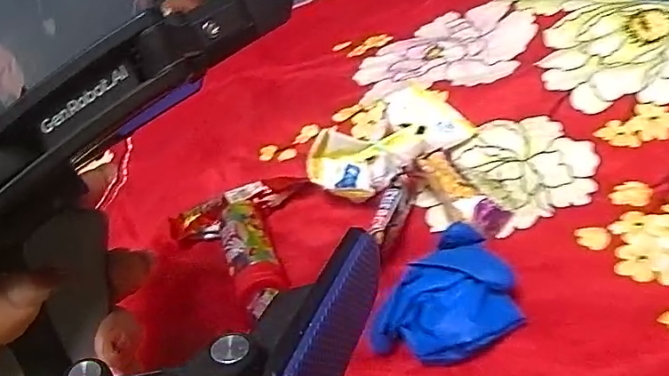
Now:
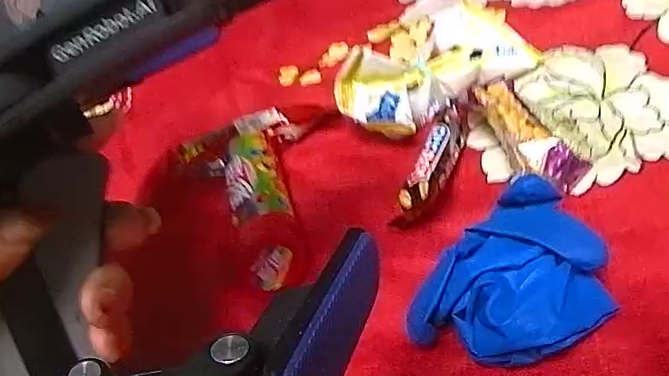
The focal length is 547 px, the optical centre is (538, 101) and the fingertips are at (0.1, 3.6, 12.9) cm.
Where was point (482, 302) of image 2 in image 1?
[419, 314]
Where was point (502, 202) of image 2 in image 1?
[439, 245]
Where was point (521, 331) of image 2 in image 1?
[447, 332]
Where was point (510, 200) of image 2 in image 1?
[444, 242]
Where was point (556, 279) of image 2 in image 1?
[474, 295]
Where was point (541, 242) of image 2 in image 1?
[463, 270]
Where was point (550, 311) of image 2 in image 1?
[468, 317]
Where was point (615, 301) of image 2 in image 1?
[523, 313]
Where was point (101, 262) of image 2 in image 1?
[110, 311]
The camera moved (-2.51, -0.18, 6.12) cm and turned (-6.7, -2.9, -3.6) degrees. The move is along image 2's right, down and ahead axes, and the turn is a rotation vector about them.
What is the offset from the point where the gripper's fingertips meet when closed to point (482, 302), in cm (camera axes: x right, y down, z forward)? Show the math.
Same point in image 1: (419, 314)
Lens distortion: too large to triangulate
Estimated depth ~ 16.0 cm
Right of the camera ~ -1.7 cm
Down from the camera ~ 6.2 cm
Offset = (right, down, depth) - fingertips = (-1.7, 6.2, 16.0) - (0.1, 3.6, 12.9) = (-1.8, 2.6, 3.1) cm
Between the fingers? no
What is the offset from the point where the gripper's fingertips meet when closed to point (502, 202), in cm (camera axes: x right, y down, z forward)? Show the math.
Same point in image 1: (439, 245)
Lens distortion: too large to triangulate
Estimated depth ~ 20.2 cm
Right of the camera = (x - centre x) * depth / focal length = (502 - 538) * 20.2 / 547 = -1.3 cm
Down from the camera = (y - centre y) * depth / focal length = (202 - 101) * 20.2 / 547 = 3.7 cm
Offset = (right, down, depth) - fingertips = (-1.3, 3.7, 20.2) - (0.1, 3.6, 12.9) = (-1.4, 0.1, 7.3) cm
Between the fingers? no
